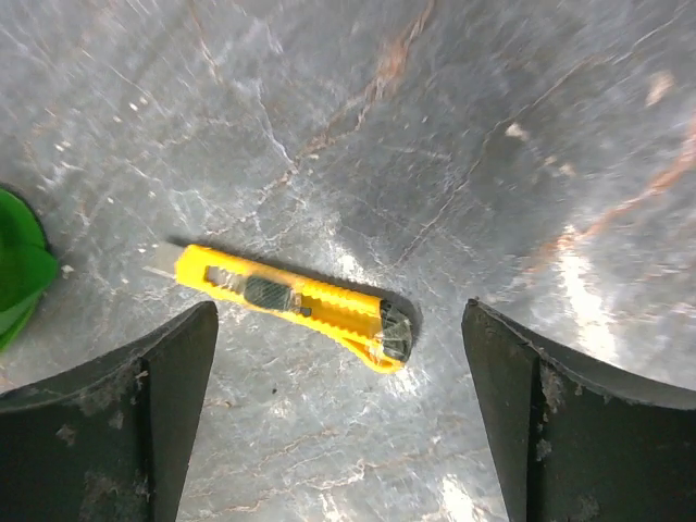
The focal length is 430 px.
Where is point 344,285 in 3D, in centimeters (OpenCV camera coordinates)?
(-0.1, 1.1, 20.6)

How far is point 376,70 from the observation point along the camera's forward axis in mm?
174

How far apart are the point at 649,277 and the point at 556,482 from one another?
0.114m

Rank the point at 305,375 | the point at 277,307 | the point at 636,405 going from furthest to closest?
the point at 305,375, the point at 277,307, the point at 636,405

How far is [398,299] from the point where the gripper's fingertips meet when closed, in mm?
56

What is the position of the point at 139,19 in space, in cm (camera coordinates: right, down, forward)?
(-9.9, -11.7, 20.2)

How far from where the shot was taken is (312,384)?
0.748 feet

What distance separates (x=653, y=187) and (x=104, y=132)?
25.7 cm

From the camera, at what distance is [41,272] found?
248 millimetres

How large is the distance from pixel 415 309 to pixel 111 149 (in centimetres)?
18.2

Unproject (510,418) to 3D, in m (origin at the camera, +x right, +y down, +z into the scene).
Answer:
(0.042, 0.040, 0.109)

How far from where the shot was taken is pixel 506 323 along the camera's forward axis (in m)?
0.120

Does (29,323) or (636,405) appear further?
(29,323)

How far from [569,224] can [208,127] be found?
0.551 feet

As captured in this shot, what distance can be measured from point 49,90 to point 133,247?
9.6 cm

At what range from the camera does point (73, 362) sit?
287mm

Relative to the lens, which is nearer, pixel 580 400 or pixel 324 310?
pixel 580 400

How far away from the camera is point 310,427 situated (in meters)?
0.237

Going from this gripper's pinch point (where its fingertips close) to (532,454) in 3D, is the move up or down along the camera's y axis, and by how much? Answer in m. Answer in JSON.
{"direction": "down", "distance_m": 0.026}

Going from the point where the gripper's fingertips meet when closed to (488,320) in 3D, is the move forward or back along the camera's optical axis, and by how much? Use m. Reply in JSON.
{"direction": "back", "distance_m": 0.024}

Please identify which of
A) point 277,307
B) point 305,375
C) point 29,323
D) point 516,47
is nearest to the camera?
point 516,47

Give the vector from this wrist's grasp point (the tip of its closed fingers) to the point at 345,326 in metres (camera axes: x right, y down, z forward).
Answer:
(0.002, 0.012, 0.051)

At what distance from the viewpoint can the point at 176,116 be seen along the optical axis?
21.0 centimetres

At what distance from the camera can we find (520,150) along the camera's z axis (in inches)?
6.52

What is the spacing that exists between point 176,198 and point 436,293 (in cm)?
14.2

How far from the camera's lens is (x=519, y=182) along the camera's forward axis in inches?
6.64
